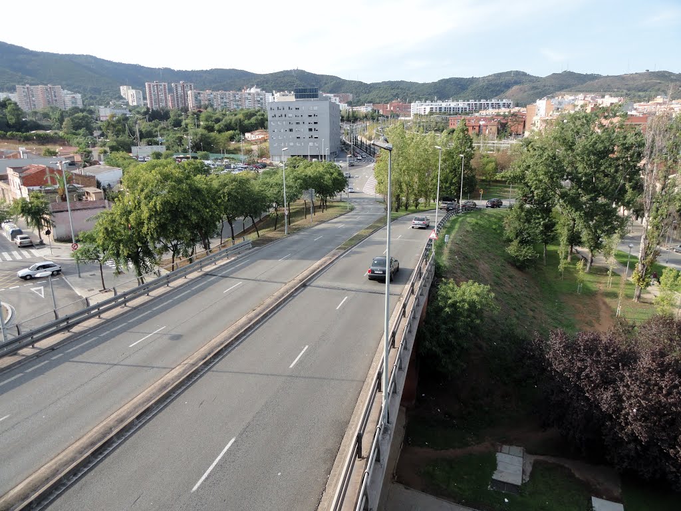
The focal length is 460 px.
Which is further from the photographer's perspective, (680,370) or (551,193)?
(551,193)

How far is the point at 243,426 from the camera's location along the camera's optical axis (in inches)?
497

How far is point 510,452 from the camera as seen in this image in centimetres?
2002

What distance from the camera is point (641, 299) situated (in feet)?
124

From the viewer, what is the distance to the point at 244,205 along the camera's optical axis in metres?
39.4

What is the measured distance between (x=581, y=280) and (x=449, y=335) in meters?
26.8

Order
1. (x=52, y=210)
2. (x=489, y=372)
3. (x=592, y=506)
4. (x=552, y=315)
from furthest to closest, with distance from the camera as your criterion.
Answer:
(x=52, y=210) → (x=552, y=315) → (x=489, y=372) → (x=592, y=506)

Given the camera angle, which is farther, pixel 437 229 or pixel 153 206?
pixel 437 229

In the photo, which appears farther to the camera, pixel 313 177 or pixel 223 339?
pixel 313 177

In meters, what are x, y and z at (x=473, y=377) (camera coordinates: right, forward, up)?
(7.04, 24.36, -6.48)

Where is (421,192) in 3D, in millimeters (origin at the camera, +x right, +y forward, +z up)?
(9732, 55281, 7569)

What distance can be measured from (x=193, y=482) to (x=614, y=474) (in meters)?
17.2

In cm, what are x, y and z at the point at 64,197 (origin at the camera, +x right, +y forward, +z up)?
(-3444, 5734, 719)

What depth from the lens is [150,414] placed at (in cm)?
1307

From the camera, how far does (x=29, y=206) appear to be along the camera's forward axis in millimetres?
49125

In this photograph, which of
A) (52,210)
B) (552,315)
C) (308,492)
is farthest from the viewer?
(52,210)

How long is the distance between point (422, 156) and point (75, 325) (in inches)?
1690

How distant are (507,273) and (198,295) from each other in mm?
27986

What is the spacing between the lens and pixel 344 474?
32.3 feet

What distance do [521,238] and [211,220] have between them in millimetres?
29679

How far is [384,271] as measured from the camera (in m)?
25.7

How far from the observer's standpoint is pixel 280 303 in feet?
71.6

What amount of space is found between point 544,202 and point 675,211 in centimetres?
1072
